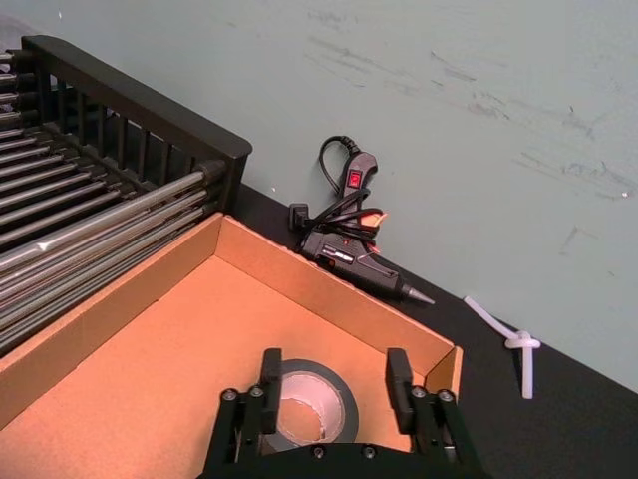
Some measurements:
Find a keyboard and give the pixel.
can't see any keyboard
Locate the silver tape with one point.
<311, 404>
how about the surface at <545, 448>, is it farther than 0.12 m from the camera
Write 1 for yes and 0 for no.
1
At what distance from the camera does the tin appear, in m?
not found
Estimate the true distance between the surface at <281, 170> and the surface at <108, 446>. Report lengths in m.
roughly 0.275 m
